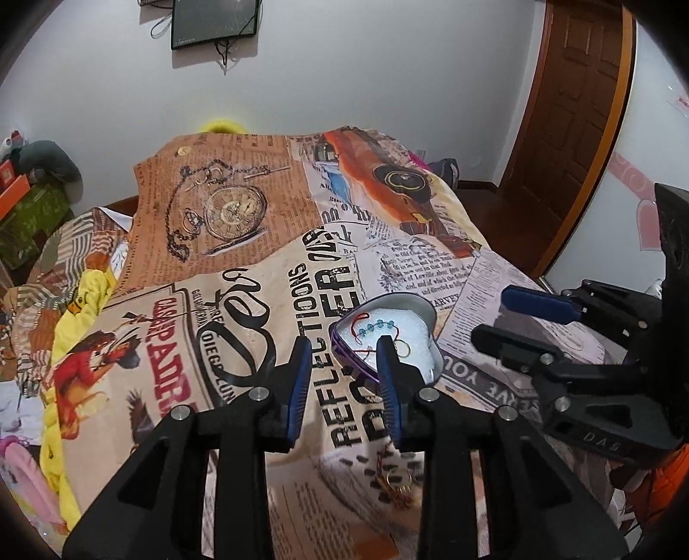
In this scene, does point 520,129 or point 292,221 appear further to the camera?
point 520,129

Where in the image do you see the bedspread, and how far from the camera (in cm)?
[241,275], 32.7 cm

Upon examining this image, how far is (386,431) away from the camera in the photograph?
18.5cm

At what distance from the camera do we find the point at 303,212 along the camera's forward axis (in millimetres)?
465

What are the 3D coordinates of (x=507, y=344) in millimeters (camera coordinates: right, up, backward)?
(85, -35, -117)

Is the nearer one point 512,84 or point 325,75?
point 325,75

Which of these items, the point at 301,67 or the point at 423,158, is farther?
the point at 423,158

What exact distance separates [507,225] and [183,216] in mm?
1943

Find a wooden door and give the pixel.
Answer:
[577, 112]

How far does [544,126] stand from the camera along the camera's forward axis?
4.146 ft

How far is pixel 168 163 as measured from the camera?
1.461 ft

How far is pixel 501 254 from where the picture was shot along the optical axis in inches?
55.12

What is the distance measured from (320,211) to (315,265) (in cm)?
18.8

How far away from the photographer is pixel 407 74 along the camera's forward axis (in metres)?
1.150

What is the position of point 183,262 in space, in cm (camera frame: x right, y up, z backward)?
(-28.9, 2.6, -40.9)

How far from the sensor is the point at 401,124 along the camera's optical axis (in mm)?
1399

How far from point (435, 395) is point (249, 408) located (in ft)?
0.193

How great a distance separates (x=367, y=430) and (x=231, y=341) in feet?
0.531

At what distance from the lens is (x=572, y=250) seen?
901mm
